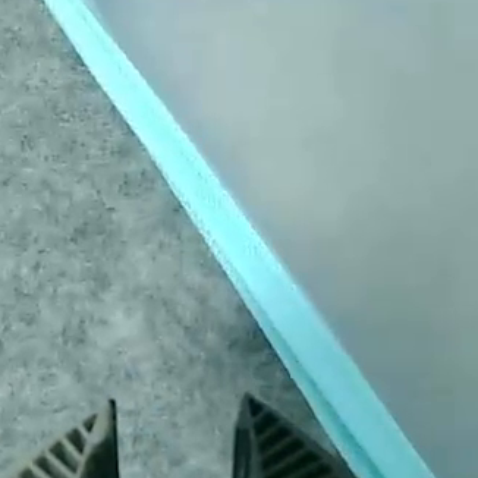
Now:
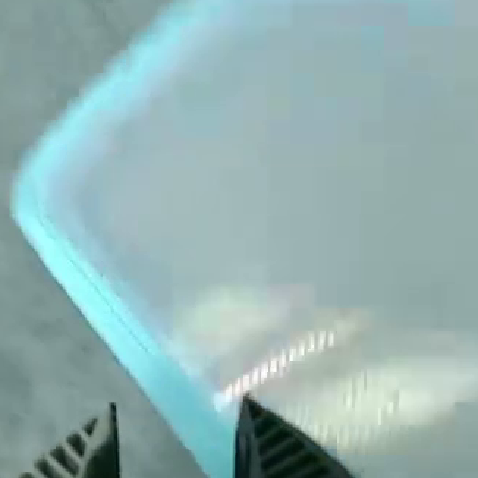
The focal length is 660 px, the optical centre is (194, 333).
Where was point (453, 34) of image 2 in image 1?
out of view
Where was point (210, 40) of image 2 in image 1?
out of view
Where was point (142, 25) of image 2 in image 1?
out of view
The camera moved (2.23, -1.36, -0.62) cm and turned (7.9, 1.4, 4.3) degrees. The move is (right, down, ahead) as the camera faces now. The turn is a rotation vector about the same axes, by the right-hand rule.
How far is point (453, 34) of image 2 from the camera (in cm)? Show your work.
Match in image 1: out of view, so can't triangulate
Estimated depth ≈ 19.8 cm
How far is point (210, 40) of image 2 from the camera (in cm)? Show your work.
Match in image 1: out of view, so can't triangulate
Estimated depth ≈ 22.6 cm
